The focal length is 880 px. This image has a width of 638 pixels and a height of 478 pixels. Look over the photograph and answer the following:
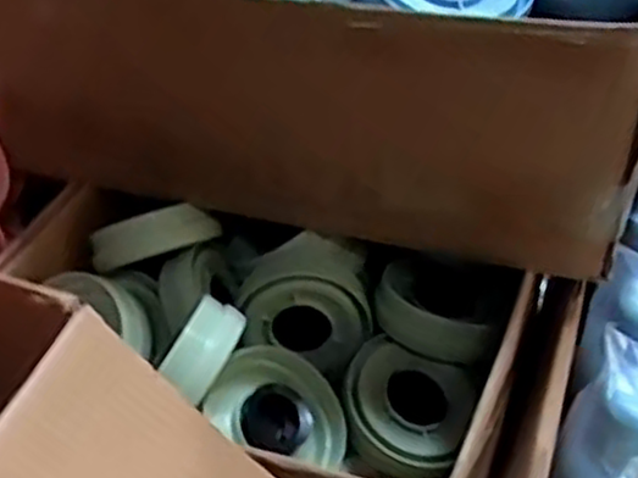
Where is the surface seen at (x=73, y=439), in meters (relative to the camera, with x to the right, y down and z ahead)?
(-0.137, 0.112, 0.499)

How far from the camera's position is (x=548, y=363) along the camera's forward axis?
2.628 ft

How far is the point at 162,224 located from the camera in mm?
855

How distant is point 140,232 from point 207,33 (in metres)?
0.240

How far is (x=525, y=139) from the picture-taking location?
0.665 metres

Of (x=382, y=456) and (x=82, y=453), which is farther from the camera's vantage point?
(x=382, y=456)

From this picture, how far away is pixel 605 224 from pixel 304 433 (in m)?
0.297

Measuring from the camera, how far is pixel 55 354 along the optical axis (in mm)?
509

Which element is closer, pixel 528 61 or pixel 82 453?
pixel 82 453

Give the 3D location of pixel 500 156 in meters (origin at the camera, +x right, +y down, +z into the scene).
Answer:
(0.142, -0.064, 0.685)

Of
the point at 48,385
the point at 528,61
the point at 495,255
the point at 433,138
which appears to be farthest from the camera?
the point at 495,255

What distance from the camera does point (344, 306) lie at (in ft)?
2.703

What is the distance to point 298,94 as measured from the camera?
705 millimetres

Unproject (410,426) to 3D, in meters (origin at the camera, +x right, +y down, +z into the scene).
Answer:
(0.081, 0.165, 0.781)

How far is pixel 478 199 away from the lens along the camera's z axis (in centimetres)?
72.4

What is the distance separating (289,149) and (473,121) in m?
0.170

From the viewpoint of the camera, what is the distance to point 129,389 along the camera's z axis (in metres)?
0.539

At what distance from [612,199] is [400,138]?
0.575ft

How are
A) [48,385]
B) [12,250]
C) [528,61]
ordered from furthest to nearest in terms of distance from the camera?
[12,250] → [528,61] → [48,385]

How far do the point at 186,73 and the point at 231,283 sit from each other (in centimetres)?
24.6

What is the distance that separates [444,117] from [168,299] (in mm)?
331

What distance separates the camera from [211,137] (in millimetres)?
794
